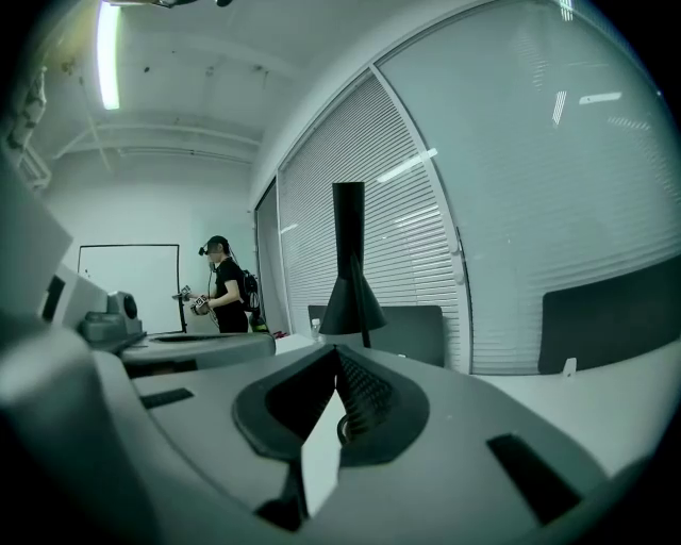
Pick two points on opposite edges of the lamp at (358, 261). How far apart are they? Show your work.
Real size ≈ 20.8 cm
Edge pixels: (352, 332), (364, 194)
Size in the image = √((364 − 352)² + (332 − 194)²) = 139 px
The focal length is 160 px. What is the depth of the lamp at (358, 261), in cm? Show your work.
Distance from the camera = focal length × real size / size in the image = 160 × 20.8 / 139 = 23.9 cm
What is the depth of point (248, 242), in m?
2.02
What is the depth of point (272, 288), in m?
2.10
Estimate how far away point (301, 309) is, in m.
1.17
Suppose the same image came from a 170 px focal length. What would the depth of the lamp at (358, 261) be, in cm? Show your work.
Distance from the camera = focal length × real size / size in the image = 170 × 20.8 / 139 = 25.4 cm
